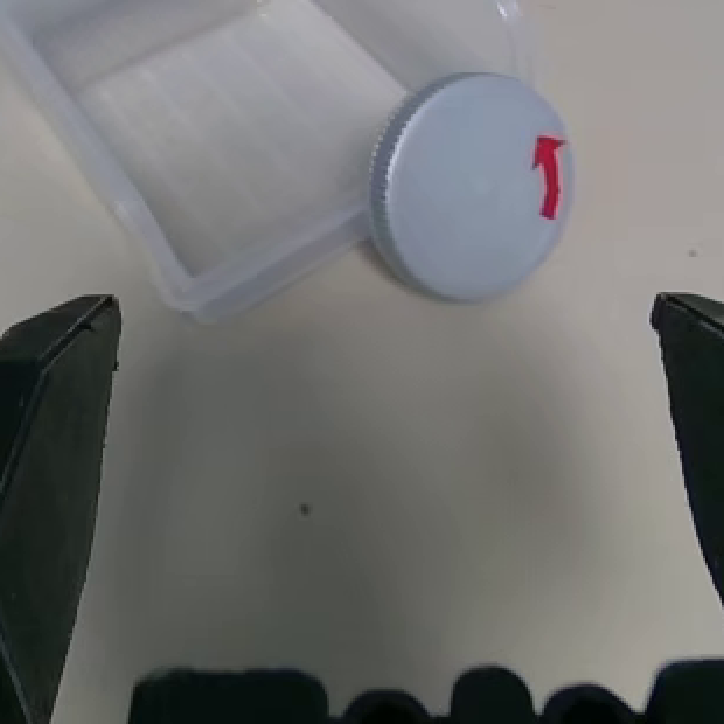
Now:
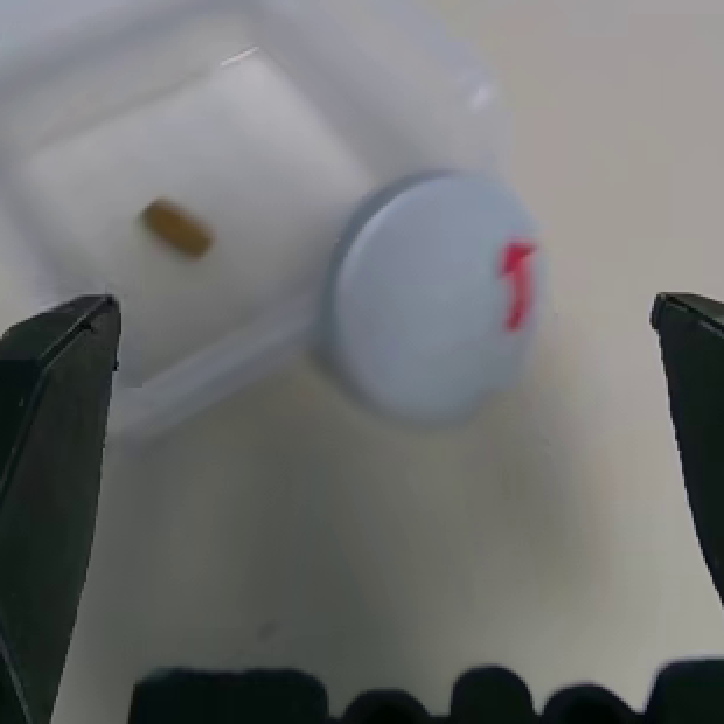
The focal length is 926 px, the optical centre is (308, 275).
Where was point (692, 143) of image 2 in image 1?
[707, 50]
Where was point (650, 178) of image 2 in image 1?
[667, 83]
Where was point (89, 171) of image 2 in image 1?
[146, 97]
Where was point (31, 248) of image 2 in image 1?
[97, 167]
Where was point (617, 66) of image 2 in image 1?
out of view
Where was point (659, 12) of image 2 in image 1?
out of view
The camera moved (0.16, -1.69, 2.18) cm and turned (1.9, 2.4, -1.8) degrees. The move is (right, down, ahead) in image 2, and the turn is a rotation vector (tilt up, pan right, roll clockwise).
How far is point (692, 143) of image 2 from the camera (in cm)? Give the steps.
Same point in image 1: (707, 50)
Lens distortion: small
With the camera's turn undone = (707, 50) rotated by (-1.9, -2.4, 1.8) degrees = (665, 97)
Parallax in y = 97 − 143 = -46 px
Pixels from centre = 97 − 275 = -178 px
Depth = (focal length × move down − pixels from centre × move ahead) / parallax = (926 × (-1.69) − (-178) × 2.18) / (-46) = (-1564.94 − (-388.04)) / (-46) = -1176.9 / (-46) = 25.6 cm
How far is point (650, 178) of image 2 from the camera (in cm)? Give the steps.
Same point in image 1: (667, 83)
Lens distortion: small
With the camera's turn undone = (667, 83) rotated by (-1.9, -2.4, 1.8) degrees = (626, 128)
Parallax in y = 128 − 178 = -50 px
Pixels from centre = 128 − 275 = -147 px
Depth = (focal length × move down − pixels from centre × move ahead) / parallax = (926 × (-1.69) − (-147) × 2.18) / (-50) = (-1564.94 − (-320.46)) / (-50) = -1244.48 / (-50) = 24.9 cm
